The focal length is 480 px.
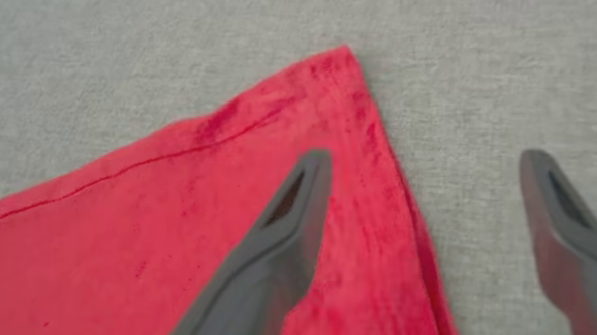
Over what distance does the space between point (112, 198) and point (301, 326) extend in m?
0.099

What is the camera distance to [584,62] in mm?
163

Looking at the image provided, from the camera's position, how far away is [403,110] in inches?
7.19

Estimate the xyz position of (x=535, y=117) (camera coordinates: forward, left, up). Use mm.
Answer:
(161, -85, 18)

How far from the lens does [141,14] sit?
269 millimetres

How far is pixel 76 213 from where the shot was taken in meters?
0.215

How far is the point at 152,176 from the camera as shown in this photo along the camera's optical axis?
0.210 m

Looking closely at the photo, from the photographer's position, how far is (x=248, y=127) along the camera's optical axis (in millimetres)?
201

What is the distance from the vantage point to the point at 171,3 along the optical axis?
0.872 ft

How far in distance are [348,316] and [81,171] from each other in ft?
0.438

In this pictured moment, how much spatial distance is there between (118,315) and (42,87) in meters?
0.134

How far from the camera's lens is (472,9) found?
194 millimetres

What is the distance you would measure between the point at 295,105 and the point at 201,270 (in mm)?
70

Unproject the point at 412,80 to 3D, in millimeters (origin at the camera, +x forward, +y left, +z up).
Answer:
(187, -45, 35)

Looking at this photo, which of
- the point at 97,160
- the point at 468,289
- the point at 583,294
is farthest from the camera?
the point at 97,160

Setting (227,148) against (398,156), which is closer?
(398,156)

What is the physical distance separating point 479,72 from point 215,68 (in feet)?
0.390

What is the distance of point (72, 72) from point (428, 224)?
196 millimetres

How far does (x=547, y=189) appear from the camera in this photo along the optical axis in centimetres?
8.4

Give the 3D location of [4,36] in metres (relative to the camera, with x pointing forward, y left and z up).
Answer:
(0.300, 0.158, 0.073)

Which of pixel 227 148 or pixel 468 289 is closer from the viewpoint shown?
pixel 468 289

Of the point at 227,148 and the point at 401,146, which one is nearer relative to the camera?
the point at 401,146

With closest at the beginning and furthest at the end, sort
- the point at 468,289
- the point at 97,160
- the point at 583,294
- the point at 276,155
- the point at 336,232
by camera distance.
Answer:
the point at 583,294, the point at 468,289, the point at 336,232, the point at 276,155, the point at 97,160
